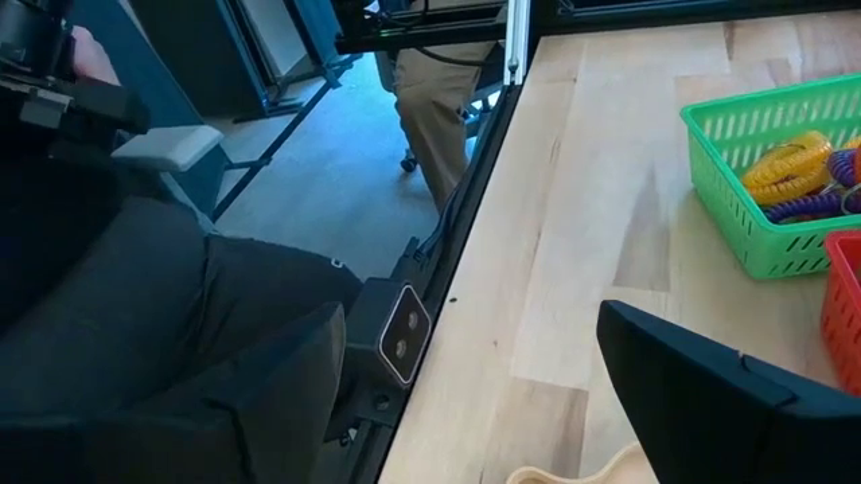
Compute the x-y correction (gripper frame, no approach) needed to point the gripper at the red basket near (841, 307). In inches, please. 6.4 in right; 1.4 in down
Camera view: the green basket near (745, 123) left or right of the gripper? right
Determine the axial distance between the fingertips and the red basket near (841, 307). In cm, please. 6.8 cm
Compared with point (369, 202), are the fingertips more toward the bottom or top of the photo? bottom
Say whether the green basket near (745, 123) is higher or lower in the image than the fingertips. higher
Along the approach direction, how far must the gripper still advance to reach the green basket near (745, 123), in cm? 18.9 cm
